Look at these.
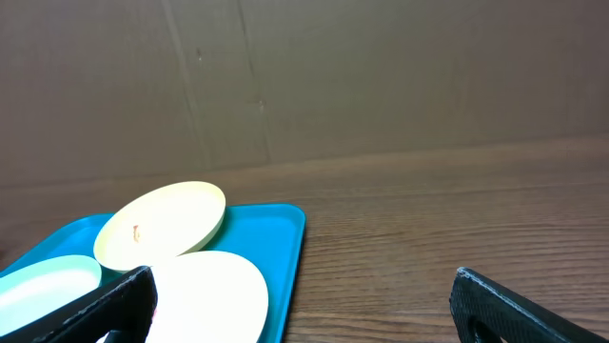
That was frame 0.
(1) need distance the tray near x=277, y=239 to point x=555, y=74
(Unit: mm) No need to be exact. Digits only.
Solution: 517
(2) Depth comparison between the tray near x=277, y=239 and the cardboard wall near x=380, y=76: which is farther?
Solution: cardboard wall
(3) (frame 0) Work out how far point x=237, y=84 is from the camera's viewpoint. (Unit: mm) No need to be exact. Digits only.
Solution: 590
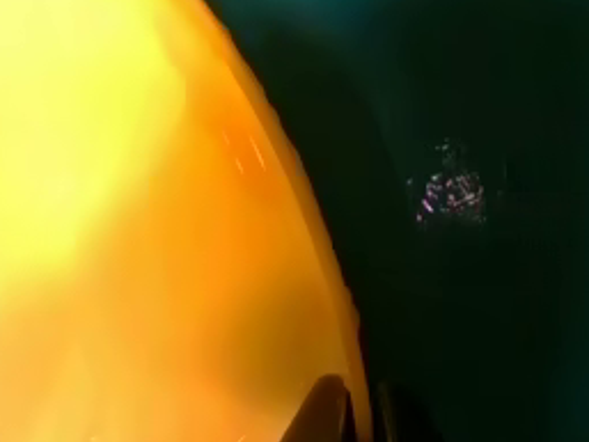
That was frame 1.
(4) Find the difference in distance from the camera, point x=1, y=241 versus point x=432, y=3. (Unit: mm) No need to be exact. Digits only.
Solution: 26
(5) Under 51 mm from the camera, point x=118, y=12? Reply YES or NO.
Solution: NO
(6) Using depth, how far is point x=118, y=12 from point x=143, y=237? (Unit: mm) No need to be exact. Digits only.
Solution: 32
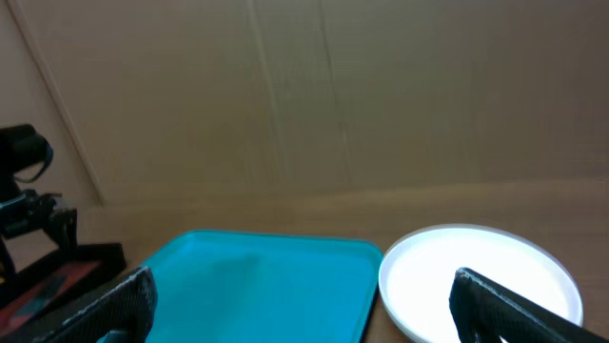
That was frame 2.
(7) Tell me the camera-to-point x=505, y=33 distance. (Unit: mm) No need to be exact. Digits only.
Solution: 476
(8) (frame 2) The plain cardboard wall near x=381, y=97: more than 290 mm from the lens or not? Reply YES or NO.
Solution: YES
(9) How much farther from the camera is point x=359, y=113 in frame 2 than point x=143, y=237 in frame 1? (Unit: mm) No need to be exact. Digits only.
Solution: 499
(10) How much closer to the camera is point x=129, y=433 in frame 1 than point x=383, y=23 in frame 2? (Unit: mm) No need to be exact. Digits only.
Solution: 420
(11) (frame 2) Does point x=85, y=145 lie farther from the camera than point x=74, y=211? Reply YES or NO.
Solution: YES
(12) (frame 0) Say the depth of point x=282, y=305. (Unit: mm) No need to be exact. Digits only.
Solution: 314
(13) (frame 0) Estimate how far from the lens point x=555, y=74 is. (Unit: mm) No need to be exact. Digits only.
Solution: 498
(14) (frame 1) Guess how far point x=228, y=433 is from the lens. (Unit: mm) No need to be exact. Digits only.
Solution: 110
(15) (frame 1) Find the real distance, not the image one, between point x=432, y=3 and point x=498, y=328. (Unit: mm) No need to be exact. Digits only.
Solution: 43
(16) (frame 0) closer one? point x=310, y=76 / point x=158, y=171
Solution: point x=310, y=76
